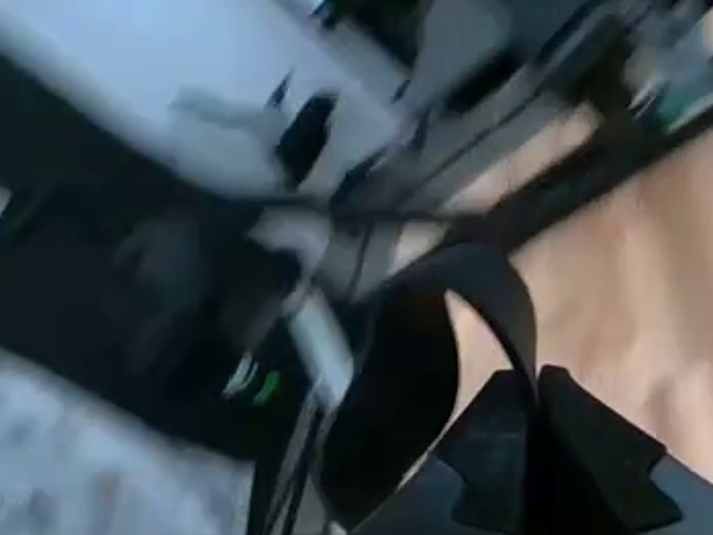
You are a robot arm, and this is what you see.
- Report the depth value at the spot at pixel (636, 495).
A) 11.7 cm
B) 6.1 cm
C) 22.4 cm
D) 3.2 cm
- B
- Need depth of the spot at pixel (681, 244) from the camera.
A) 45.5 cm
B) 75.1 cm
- A
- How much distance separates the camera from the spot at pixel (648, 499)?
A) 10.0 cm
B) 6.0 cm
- B
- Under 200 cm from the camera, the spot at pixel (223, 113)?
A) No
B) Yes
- A
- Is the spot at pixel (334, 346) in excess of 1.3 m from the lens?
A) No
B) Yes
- A
